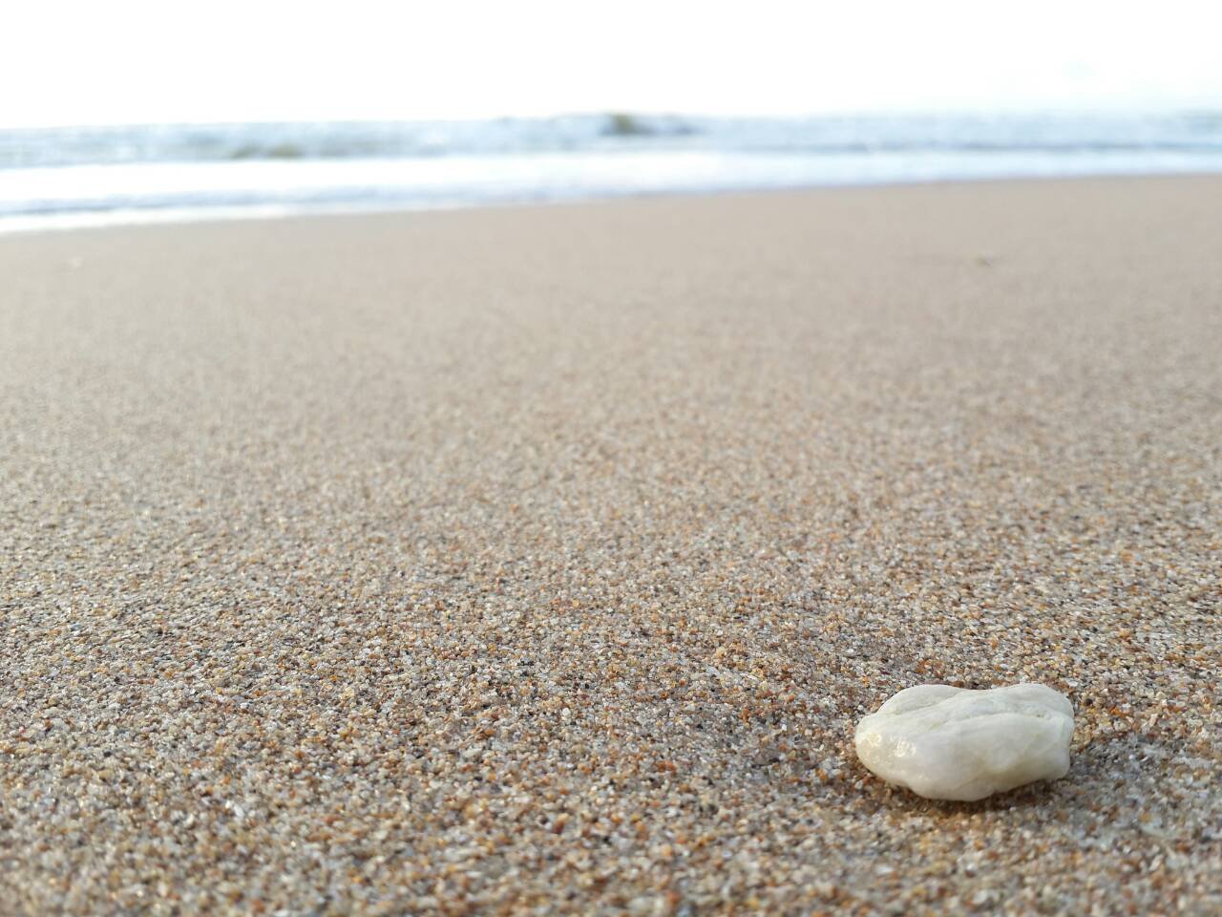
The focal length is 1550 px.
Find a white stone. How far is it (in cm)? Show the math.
Location: (968, 738)
Edge pixels: (855, 743), (1070, 734)
Apparent size = sqrt((1070 - 855)^2 + (743 - 734)^2) = 215 px
Real size: about 3.0 cm
Depth = focal length * real size / apparent size = 1550 * 3.0 / 215 = 21.6 cm
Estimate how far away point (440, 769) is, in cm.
22.3
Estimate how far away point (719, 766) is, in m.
0.22
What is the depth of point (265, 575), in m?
0.28
